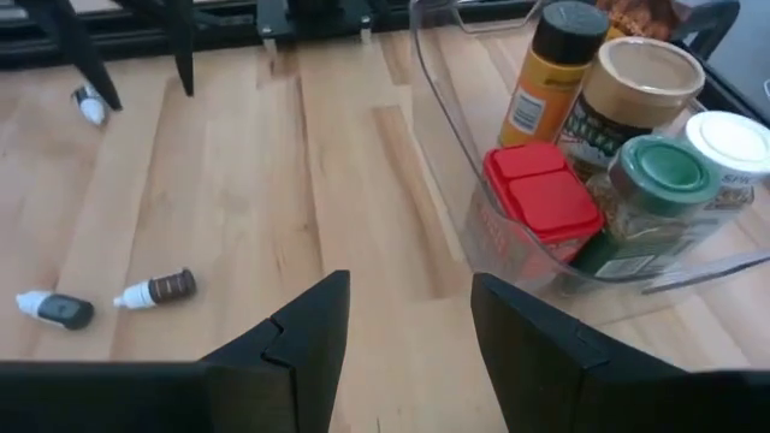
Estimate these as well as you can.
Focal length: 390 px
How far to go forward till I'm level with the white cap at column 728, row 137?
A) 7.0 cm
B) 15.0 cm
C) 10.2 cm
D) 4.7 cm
C) 10.2 cm
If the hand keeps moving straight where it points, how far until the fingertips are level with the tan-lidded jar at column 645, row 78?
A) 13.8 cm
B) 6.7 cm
A) 13.8 cm
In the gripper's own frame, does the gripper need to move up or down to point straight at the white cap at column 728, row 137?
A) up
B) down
A) up
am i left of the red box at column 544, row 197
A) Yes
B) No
A) Yes
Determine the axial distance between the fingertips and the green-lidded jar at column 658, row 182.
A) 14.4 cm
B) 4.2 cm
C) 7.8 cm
C) 7.8 cm
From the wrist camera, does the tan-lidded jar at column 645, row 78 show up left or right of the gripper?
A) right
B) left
A) right
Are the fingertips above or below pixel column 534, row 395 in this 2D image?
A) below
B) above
B) above
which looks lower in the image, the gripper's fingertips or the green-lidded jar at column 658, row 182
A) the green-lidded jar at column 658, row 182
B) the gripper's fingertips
B) the gripper's fingertips
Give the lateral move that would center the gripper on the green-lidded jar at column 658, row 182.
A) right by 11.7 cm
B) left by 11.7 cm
A) right by 11.7 cm
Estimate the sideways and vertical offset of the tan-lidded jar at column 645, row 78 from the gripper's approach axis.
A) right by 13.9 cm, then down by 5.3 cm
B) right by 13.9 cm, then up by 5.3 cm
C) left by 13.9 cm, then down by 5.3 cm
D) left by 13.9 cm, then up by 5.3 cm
B) right by 13.9 cm, then up by 5.3 cm
